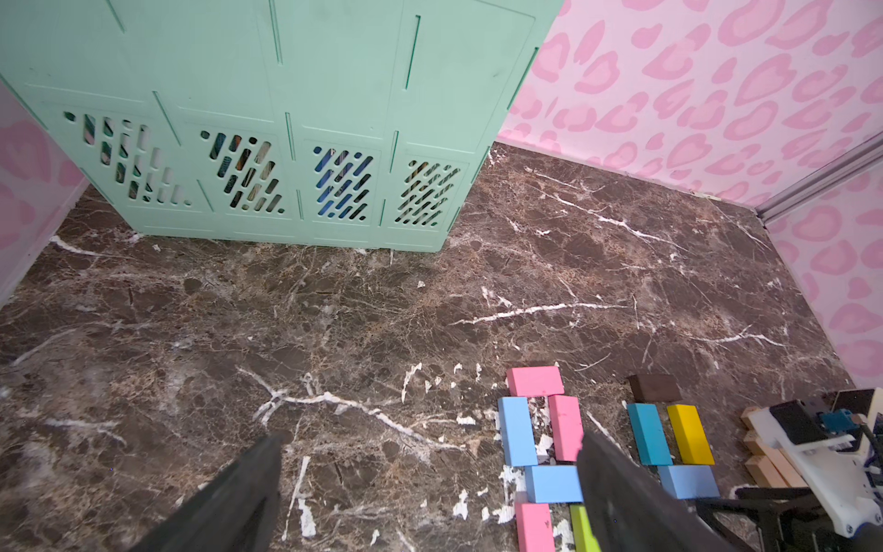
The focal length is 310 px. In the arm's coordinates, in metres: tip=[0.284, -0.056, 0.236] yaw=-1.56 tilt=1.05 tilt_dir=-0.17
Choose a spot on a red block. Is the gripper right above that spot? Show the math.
Red block: at (531, 380)
Where the gripper would land: (358, 468)
Gap right in the image ≈ 0.177 m
Gap up in the image ≈ 0.079 m
Image right, in the arm's axes = (cos(yaw), sin(yaw)) = (cos(-1.56), sin(-1.56)) = (0.011, -1.000)
Image up, in the arm's axes = (-sin(yaw), cos(yaw)) = (1.000, 0.011)
Move = gap right × image right + gap up × image up = 0.177 × (0.011, -1.000) + 0.079 × (1.000, 0.011) = (0.081, -0.176) m
Target = tip + move = (0.284, -0.056) + (0.081, -0.176) = (0.365, -0.232) m
Distance to move = √(0.081² + (-0.176)²) = 0.194 m
Lined up (within 0.02 m)? 0.194 ≥ 0.02, so no
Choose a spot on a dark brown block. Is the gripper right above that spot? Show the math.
Dark brown block: at (654, 388)
Where the gripper would land: (358, 468)
Gap right in the image ≈ 0.356 m
Gap up in the image ≈ 0.084 m
Image right, in the arm's axes = (cos(yaw), sin(yaw)) = (cos(-1.56), sin(-1.56)) = (0.011, -1.000)
Image up, in the arm's axes = (-sin(yaw), cos(yaw)) = (1.000, 0.011)
Move = gap right × image right + gap up × image up = 0.356 × (0.011, -1.000) + 0.084 × (1.000, 0.011) = (0.088, -0.355) m
Target = tip + move = (0.284, -0.056) + (0.088, -0.355) = (0.372, -0.411) m
Distance to move = √(0.088² + (-0.355)²) = 0.366 m
Lined up (within 0.02 m)? 0.366 ≥ 0.02, so no
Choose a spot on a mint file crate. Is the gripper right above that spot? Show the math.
Mint file crate: at (305, 121)
Where the gripper would land: (358, 468)
Gap right in the image ≈ -0.081 m
Gap up in the image ≈ 0.206 m
Image right, in the arm's axes = (cos(yaw), sin(yaw)) = (cos(-1.56), sin(-1.56)) = (0.011, -1.000)
Image up, in the arm's axes = (-sin(yaw), cos(yaw)) = (1.000, 0.011)
Move = gap right × image right + gap up × image up = -0.081 × (0.011, -1.000) + 0.206 × (1.000, 0.011) = (0.205, 0.083) m
Target = tip + move = (0.284, -0.056) + (0.205, 0.083) = (0.489, 0.027) m
Distance to move = √(0.205² + 0.083²) = 0.221 m
Lined up (within 0.02 m)? 0.221 ≥ 0.02, so no
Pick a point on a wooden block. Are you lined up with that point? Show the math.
Wooden block: at (691, 439)
Where the gripper would land: (358, 468)
Gap right in the image ≈ 0.378 m
Gap up in the image ≈ 0.029 m
Image right, in the arm's axes = (cos(yaw), sin(yaw)) = (cos(-1.56), sin(-1.56)) = (0.011, -1.000)
Image up, in the arm's axes = (-sin(yaw), cos(yaw)) = (1.000, 0.011)
Move = gap right × image right + gap up × image up = 0.378 × (0.011, -1.000) + 0.029 × (1.000, 0.011) = (0.033, -0.378) m
Target = tip + move = (0.284, -0.056) + (0.033, -0.378) = (0.317, -0.434) m
Distance to move = √(0.033² + (-0.378)²) = 0.379 m
Lined up (within 0.02 m)? 0.379 ≥ 0.02, so no
